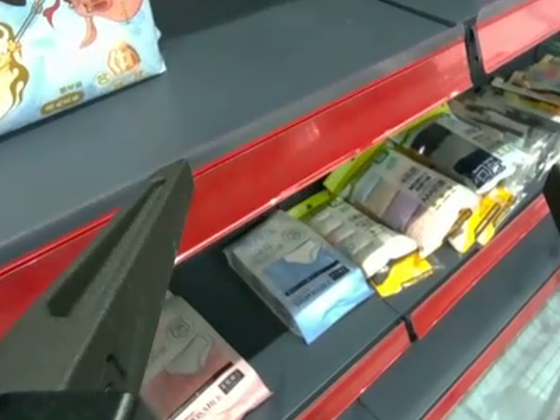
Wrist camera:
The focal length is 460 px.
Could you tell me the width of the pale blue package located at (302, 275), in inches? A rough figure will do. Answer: 5
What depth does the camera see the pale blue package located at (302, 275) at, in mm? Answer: 655
